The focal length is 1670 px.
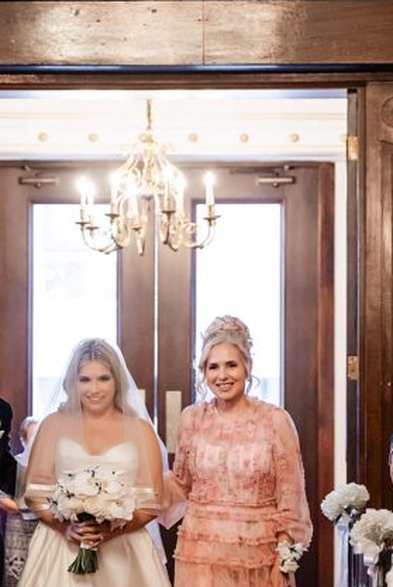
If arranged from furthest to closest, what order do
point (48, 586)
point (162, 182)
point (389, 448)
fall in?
1. point (162, 182)
2. point (389, 448)
3. point (48, 586)

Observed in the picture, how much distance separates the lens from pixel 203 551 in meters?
6.64

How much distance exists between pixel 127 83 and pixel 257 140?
10.9 ft

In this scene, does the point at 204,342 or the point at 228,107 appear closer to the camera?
the point at 204,342

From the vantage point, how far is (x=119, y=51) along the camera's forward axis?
28.7 ft

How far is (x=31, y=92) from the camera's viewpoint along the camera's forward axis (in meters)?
8.91

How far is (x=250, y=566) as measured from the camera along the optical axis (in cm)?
659

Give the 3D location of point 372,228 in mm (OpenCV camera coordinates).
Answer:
(924, -342, 8859)

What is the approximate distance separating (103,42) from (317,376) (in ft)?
13.6

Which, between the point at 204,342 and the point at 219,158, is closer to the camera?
the point at 204,342

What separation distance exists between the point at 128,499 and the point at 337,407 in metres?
5.57

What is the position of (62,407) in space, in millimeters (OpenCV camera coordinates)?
(-552, 470, 6899)

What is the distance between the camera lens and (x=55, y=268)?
1224cm

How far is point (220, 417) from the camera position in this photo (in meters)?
6.74

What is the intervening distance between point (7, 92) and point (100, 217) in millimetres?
2228

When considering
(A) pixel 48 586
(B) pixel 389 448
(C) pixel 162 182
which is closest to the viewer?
(A) pixel 48 586

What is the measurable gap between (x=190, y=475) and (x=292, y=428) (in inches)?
17.7

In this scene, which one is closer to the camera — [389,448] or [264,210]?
[389,448]

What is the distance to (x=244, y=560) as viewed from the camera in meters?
6.59

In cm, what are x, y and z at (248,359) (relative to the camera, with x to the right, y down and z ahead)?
(21, 27, 680)

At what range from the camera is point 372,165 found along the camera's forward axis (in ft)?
29.1

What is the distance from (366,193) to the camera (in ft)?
29.2

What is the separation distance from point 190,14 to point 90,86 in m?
0.65
